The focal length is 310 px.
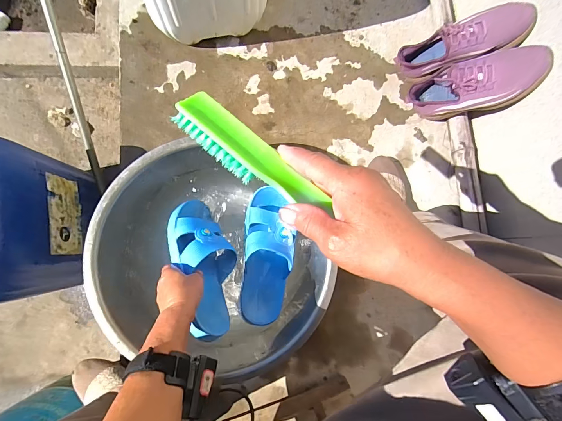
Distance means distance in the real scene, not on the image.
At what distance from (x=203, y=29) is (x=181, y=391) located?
25.60 inches

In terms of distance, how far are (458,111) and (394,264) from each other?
1.882ft

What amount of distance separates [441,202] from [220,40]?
2.046ft

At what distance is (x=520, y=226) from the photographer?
61.1 centimetres

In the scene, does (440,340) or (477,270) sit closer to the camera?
(477,270)

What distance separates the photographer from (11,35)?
86.5 cm

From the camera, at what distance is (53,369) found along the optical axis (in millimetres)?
847

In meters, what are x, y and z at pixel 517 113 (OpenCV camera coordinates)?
(0.460, -0.189, 0.603)

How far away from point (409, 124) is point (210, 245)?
0.528 metres

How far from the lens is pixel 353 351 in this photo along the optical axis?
66.1 centimetres

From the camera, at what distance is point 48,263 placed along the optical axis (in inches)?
23.36

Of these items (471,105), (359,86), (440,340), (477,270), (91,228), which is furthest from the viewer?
(359,86)

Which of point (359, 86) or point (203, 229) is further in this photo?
point (359, 86)

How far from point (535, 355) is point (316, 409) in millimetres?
520

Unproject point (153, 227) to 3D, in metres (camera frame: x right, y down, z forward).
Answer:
(-0.257, 0.035, 0.622)

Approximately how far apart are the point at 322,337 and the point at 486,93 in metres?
0.580

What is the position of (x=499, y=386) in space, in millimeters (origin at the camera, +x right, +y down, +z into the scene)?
(166, 134, 235)

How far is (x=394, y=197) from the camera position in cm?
21.0

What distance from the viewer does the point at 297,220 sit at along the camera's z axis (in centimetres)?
22.9

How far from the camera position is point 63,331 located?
867 mm

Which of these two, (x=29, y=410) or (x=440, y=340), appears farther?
(x=29, y=410)

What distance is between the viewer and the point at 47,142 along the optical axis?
905 millimetres

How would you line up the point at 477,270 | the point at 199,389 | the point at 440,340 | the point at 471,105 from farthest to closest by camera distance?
1. the point at 471,105
2. the point at 199,389
3. the point at 440,340
4. the point at 477,270
